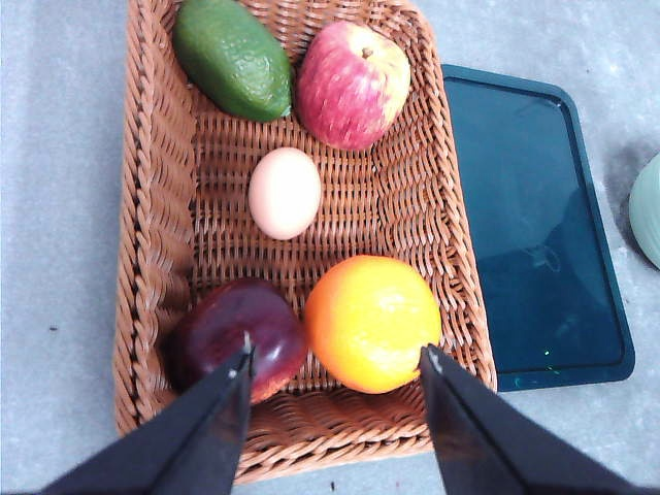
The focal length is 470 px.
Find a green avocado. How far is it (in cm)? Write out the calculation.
Pixel: (230, 56)
Endpoints: (202, 91), (265, 28)
Apparent span = √((265 − 202)² + (91 − 28)²) = 89 px
Actual span ≈ 5.5 cm
Depth = focal length × actual span ÷ apparent span = 470 × 5.5 ÷ 89 = 29.0 cm
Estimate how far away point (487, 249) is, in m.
0.371
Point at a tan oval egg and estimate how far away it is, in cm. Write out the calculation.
Pixel: (285, 183)
Endpoints: (284, 147), (284, 239)
Apparent span = 239 − 147 = 92 px
Actual span ≈ 5.6 cm
Depth = focal length × actual span ÷ apparent span = 470 × 5.6 ÷ 92 = 28.6 cm
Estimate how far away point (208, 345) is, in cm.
21.5
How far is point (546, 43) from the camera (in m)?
0.479
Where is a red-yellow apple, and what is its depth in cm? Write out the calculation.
Pixel: (354, 79)
Endpoints: (323, 142), (378, 33)
Apparent span = √((378 − 323)² + (142 − 33)²) = 122 px
Actual span ≈ 7.6 cm
Depth = focal length × actual span ÷ apparent span = 470 × 7.6 ÷ 122 = 29.3 cm
